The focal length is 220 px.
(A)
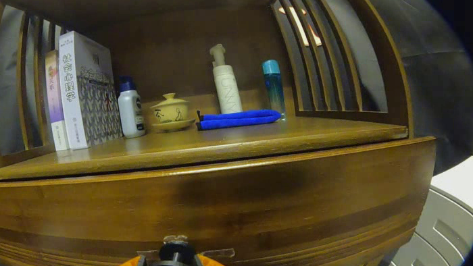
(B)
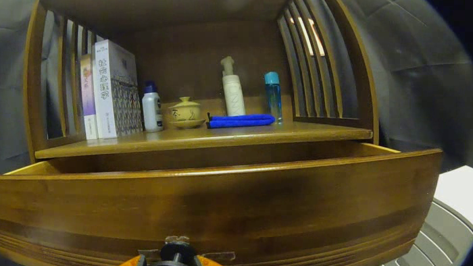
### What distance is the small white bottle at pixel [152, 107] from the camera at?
48.1 centimeters

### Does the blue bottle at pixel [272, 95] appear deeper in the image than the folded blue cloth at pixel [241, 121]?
Yes

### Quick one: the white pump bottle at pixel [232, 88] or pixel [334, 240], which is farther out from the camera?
The white pump bottle at pixel [232, 88]

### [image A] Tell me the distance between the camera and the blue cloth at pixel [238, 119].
37.3 centimeters

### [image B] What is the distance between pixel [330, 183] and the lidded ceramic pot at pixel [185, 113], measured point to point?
40.0 centimeters

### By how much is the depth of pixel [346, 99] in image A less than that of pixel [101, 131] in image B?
9.2 centimeters

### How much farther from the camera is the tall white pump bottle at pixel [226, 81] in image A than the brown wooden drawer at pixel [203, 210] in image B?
30.8 centimeters

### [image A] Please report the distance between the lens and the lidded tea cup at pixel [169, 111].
39.7 centimeters

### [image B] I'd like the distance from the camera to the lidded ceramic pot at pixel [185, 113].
49.5 centimeters

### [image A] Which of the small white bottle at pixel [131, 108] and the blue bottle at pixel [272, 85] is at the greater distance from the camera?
The blue bottle

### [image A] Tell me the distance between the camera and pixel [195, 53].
52.0 centimeters

